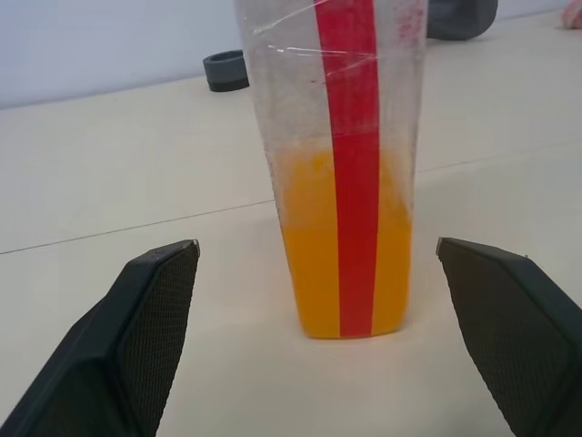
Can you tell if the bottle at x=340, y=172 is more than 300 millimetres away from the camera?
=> No.
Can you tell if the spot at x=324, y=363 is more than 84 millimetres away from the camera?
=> Yes.
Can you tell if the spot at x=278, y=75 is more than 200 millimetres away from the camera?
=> No.
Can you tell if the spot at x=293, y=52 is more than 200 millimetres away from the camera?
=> No.
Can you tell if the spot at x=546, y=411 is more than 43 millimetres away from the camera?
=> Yes.
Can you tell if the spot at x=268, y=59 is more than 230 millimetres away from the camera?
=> No.
